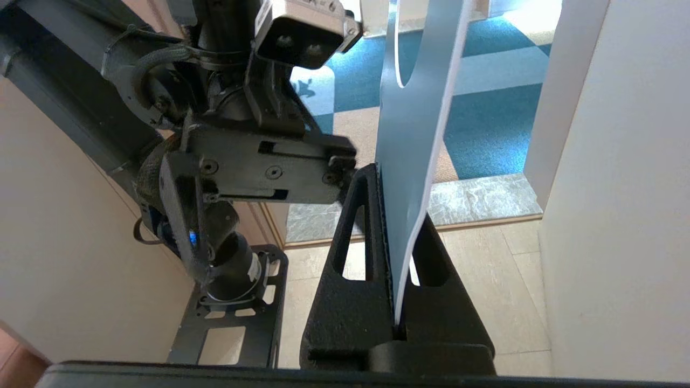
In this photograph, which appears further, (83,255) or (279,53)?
(83,255)

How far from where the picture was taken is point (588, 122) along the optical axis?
775 millimetres

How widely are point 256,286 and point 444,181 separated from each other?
1.075m

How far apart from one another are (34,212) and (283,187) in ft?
2.079

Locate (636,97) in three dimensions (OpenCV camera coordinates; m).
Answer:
(0.481, -0.163, 0.567)

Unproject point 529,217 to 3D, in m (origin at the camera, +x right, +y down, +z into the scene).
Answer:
(0.640, 0.076, 1.201)

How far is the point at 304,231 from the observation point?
1322mm

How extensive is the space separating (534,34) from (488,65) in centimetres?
51.1

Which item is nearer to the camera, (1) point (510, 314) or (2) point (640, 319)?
(2) point (640, 319)

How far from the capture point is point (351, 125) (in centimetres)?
182.7

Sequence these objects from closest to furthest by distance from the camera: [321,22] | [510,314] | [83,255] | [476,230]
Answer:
[321,22]
[83,255]
[510,314]
[476,230]

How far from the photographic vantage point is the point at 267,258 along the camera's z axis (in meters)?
0.549

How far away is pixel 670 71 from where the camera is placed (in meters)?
0.480

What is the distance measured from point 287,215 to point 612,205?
1041 millimetres

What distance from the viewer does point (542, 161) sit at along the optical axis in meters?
1.163

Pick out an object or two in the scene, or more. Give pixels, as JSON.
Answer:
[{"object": "sign", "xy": [414, 124]}]

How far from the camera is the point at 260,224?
1.132 meters

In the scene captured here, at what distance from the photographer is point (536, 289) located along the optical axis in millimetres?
1019
